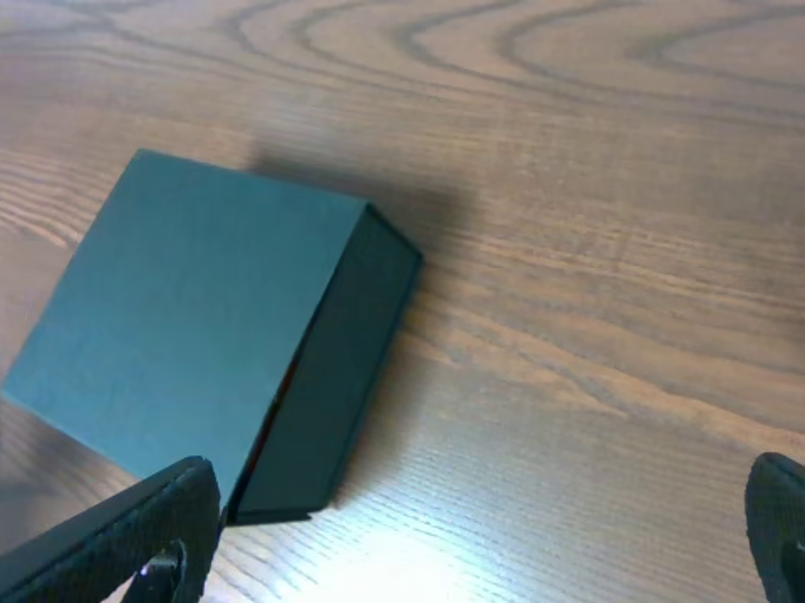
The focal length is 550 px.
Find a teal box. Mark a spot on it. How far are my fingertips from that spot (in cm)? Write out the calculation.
Where the fingertips would meet: at (473, 498), depth ≈ 9.5 cm
Teal box: at (208, 340), depth ≈ 30.0 cm
Forward = object depth - fingertip depth = 30.0 - 9.5 = 20.5 cm
Right of the fingertips ≈ -14.7 cm
Down from the fingertips ≈ -1.2 cm
Straight-line distance = √(forward² + right² + down²) = √(20.5² + (-14.7)² + (-1.2)²) = 25.3 cm
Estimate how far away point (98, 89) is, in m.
0.555
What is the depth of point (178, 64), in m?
0.526
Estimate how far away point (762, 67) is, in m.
0.342
